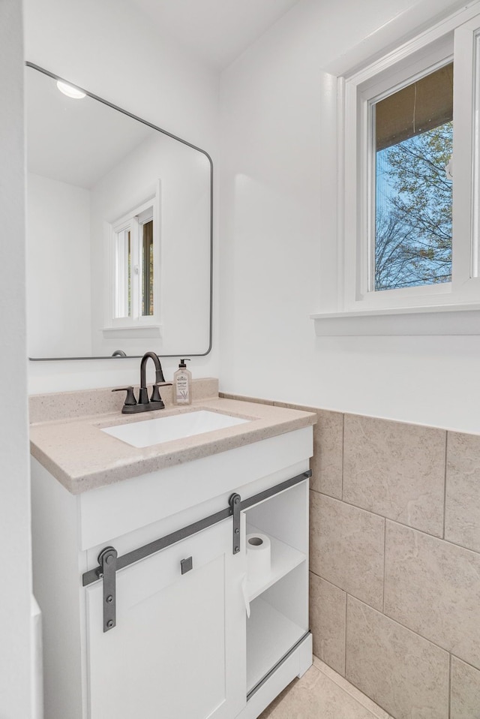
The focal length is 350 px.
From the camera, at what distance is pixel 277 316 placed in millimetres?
1427

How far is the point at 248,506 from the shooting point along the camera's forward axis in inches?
40.8

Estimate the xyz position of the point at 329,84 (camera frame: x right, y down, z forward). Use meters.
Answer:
(0.31, -0.96, 1.21)

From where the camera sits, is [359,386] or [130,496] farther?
[359,386]

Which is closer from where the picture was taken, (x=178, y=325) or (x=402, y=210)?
(x=402, y=210)

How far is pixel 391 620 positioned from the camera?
3.58 ft

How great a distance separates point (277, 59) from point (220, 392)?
1418 mm

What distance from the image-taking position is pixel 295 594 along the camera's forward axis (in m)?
1.31

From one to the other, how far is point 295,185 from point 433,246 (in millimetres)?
571

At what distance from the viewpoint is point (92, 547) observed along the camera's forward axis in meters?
0.70

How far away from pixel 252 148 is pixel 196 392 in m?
1.10

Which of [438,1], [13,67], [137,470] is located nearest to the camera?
[13,67]

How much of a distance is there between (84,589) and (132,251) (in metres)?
1.13

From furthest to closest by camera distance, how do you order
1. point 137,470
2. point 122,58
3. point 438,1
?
point 122,58, point 438,1, point 137,470

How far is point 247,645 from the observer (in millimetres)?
1224

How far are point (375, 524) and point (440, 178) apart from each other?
1097 mm

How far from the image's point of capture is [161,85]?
1.44 metres

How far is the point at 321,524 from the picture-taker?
128 cm

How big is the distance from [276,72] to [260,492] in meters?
1.61

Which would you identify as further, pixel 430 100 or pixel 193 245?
pixel 193 245

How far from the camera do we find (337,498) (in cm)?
123

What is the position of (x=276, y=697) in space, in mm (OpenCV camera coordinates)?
(121, 1122, 1151)

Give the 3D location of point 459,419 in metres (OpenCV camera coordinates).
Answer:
(0.61, 0.17, 0.96)
